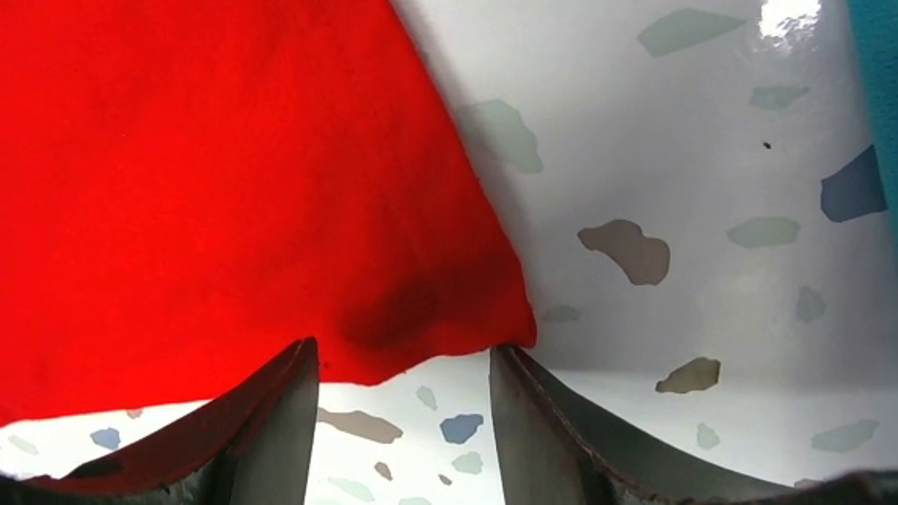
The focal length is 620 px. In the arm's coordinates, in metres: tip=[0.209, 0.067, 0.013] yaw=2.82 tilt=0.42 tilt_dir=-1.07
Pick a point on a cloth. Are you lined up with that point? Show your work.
Cloth: pixel (181, 159)
Spot straight below the gripper: (411, 335)
Error right in the image ≈ -0.056 m
Error up in the image ≈ 0.040 m
Image right, in the arm's axes = (cos(yaw), sin(yaw)) = (cos(2.82), sin(2.82)) = (-0.949, 0.316)
Image up, in the arm's axes = (-sin(yaw), cos(yaw)) = (-0.316, -0.949)
Move = error right · image right + error up · image up = -0.056 · (-0.949, 0.316) + 0.040 · (-0.316, -0.949) = (0.041, -0.056) m
Goal = tip + move = (0.209, 0.067) + (0.041, -0.056) = (0.250, 0.011) m
Distance to move = √(0.041² + (-0.056)²) = 0.069 m
Lined up (within 0.02 m)? 0.069 ≥ 0.02, so no
